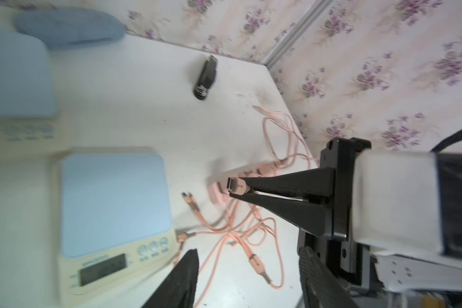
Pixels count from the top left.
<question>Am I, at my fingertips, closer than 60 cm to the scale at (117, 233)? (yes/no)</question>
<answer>Yes.</answer>
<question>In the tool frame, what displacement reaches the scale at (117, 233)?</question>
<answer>17.9 cm to the left / 10.6 cm down / 10.8 cm forward.</answer>
